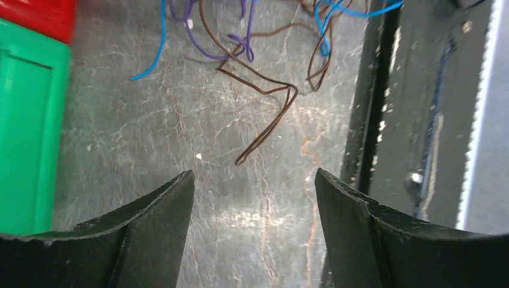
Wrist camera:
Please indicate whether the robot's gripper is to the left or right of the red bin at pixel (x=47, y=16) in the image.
right

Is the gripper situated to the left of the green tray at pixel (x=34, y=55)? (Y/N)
N.

